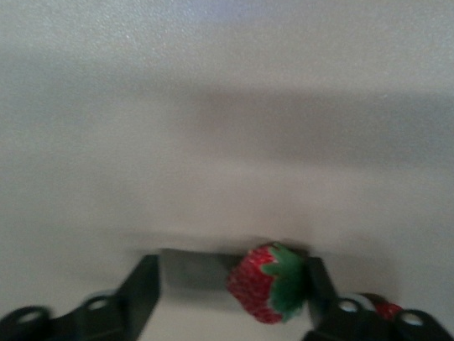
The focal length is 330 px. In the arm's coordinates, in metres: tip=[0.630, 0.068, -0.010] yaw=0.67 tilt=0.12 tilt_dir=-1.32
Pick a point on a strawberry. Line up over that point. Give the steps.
Strawberry: pixel (268, 280)
Going straight down, the gripper lands at: (235, 269)
Offset right in the image ≈ 0.017 m
Offset up in the image ≈ 0.012 m, ignoring height (the point only appears below the landing spot because of the viewpoint)
Image right, in the arm's axes = (cos(yaw), sin(yaw)) = (cos(0.67), sin(0.67)) = (0.784, 0.621)
Image up, in the arm's axes = (-sin(yaw), cos(yaw)) = (-0.621, 0.784)
Move = offset right * image right + offset up * image up = 0.017 * (0.784, 0.621) + 0.012 * (-0.621, 0.784) = (0.006, 0.020) m
Goal = tip + move = (0.630, 0.068) + (0.006, 0.020) = (0.636, 0.088) m
Distance to move = sqrt(0.006^2 + 0.020^2) = 0.021 m
Lined up already (within 0.02 m)? 0.021 >= 0.02, so no
